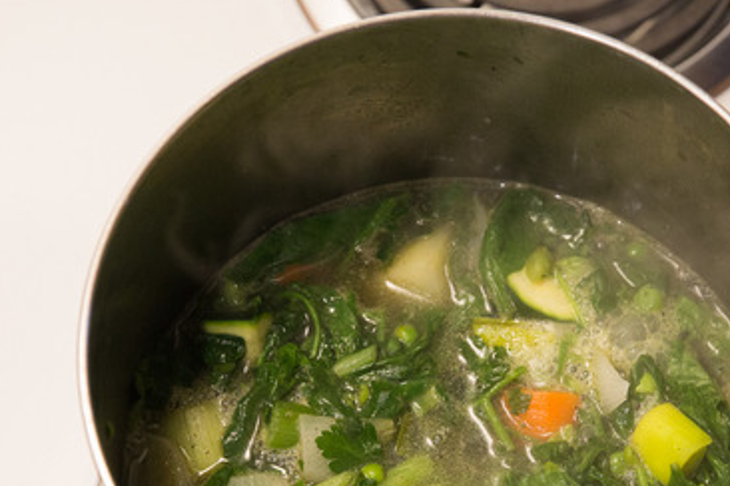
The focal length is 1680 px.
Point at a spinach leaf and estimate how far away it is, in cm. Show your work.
Position in the image: (314, 240)
Edges: (224, 275), (405, 204)
Size in pixels = sqrt((405 - 224)^2 + (275 - 204)^2) = 194 px
Physical size: about 6.4 cm
Distance from the camera = focal length * physical size / size in pixels = 1680 * 6.4 / 194 = 55.4 cm
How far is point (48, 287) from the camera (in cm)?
52.0
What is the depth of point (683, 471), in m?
0.50
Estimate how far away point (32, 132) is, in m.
0.54
